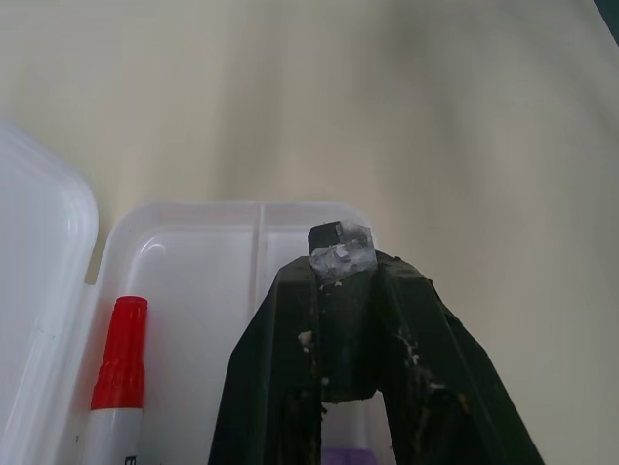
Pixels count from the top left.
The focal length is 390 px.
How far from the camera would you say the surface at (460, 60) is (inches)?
The depth is 8.0 in.
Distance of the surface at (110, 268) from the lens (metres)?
0.136 m from the camera.
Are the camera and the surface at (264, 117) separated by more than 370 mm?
No.
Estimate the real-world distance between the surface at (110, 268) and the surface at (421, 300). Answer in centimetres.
Close to 11.2 cm.
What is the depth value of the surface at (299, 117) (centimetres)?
That's 17.9 cm.
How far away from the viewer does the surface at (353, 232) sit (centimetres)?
It's 8.6 cm away.
